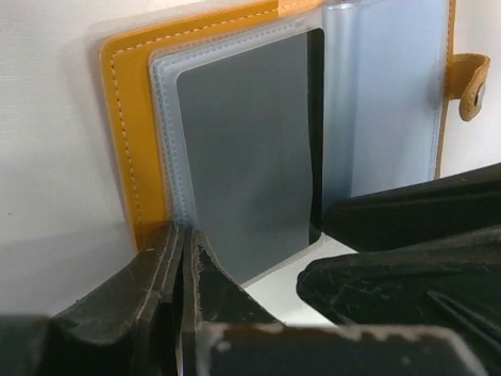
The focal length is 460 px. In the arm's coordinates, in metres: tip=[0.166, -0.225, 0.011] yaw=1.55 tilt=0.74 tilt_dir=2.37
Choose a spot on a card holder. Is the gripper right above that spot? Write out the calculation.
Card holder: pixel (124, 136)
Spot straight below the gripper: (175, 228)
Gap right in the image ~ -0.018 m
Gap up in the image ~ 0.035 m
Image right, in the arm's axes = (cos(yaw), sin(yaw)) = (cos(1.55), sin(1.55)) = (0.021, 1.000)
Image up, in the arm's axes = (-sin(yaw), cos(yaw)) = (-1.000, 0.021)
Move = gap right * image right + gap up * image up = -0.018 * (0.021, 1.000) + 0.035 * (-1.000, 0.021) = (-0.035, -0.017) m
Goal = tip + move = (0.166, -0.225) + (-0.035, -0.017) = (0.131, -0.242) m
Length of the move = sqrt((-0.035)**2 + (-0.017)**2) = 0.039 m
Lined up (within 0.02 m)? 0.039 >= 0.02, so no
